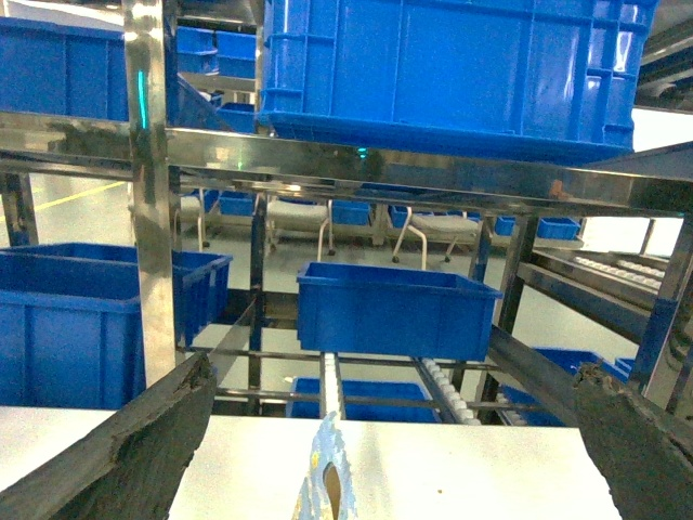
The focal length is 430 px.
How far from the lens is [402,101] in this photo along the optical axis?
442 mm

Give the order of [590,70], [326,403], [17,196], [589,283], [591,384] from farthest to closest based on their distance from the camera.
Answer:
[17,196] → [589,283] → [326,403] → [590,70] → [591,384]

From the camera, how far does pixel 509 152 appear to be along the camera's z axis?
48.0 centimetres

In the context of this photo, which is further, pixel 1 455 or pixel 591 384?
pixel 1 455

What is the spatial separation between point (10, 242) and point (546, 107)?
4.608 ft

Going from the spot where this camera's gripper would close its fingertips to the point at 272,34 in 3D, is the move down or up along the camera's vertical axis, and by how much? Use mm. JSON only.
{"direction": "up", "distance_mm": 258}

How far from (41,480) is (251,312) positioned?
3.705ft

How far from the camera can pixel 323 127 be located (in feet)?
1.49

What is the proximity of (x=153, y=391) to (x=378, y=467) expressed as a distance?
0.48 m

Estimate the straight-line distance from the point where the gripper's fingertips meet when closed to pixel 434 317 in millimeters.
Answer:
928

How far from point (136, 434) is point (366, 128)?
41.7cm

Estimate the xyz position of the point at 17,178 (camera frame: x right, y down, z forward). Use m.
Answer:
(-0.896, -0.245, 1.141)

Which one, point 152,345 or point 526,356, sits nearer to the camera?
point 152,345

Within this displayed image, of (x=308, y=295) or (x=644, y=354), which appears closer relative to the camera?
(x=644, y=354)

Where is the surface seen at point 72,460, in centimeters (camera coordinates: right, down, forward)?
(-4.3, 2.9, 6.6)

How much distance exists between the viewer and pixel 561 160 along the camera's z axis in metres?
0.50

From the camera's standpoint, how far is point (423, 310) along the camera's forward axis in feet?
3.29

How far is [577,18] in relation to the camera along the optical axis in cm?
44.1

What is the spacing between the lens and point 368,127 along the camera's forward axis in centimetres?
44.5

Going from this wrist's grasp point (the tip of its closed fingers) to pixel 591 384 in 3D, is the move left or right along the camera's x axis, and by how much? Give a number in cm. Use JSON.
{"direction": "right", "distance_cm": 4.2}

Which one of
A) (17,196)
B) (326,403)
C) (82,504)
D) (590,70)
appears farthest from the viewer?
(17,196)

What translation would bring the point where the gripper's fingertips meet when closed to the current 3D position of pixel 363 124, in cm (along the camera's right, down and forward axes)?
(-0.2, -17.1, 33.7)

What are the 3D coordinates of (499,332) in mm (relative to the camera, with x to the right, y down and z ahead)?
(371, 160, 1129)

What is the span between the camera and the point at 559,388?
2.757ft

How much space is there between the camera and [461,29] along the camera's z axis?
438mm

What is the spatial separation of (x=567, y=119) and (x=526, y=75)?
0.07m

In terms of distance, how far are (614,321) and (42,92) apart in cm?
108.4
